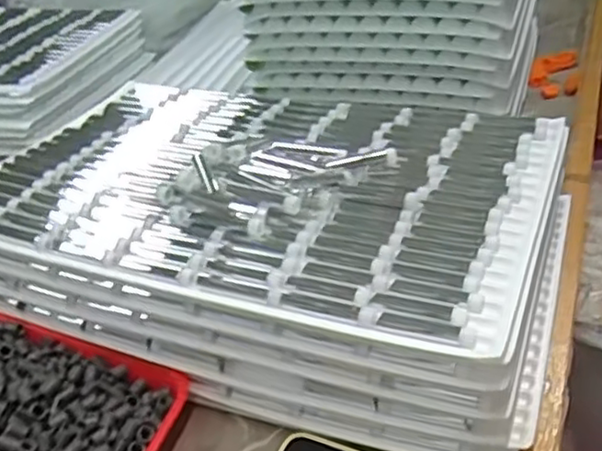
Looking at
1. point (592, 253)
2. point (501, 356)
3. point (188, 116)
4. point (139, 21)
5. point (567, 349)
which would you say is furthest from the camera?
point (139, 21)

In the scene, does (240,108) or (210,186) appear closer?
(210,186)

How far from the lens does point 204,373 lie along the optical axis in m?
0.512

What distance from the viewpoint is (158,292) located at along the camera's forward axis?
48.7cm

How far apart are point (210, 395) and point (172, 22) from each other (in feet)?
2.988

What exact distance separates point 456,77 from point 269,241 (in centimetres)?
35.9

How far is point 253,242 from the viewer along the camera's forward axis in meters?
0.502

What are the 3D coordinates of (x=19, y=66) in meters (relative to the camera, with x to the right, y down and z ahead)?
(-0.416, -0.234, 0.997)

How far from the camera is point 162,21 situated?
1240 millimetres

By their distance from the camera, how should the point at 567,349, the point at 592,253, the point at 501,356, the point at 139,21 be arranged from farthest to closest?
the point at 139,21 → the point at 592,253 → the point at 567,349 → the point at 501,356

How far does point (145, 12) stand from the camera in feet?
3.953

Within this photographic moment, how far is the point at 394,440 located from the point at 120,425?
0.203m

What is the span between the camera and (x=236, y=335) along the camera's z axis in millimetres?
475

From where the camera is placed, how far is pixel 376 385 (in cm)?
44.6

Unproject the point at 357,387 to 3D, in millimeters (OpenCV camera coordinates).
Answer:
(39, 112, 455)

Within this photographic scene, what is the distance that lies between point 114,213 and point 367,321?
0.819ft

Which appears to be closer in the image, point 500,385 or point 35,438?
point 500,385

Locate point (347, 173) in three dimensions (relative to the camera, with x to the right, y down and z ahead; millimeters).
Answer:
(39, -44, 558)

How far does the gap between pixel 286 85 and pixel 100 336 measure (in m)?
0.411

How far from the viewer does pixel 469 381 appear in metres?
0.411

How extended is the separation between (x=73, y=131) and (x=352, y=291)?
15.74 inches

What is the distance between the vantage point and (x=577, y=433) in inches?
38.73

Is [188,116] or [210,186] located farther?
[188,116]
